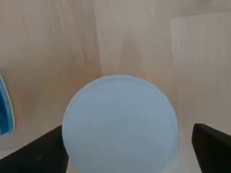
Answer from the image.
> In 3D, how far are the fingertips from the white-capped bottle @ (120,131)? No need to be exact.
The white-capped bottle @ (120,131) sits 1 in from the gripper's fingertips.
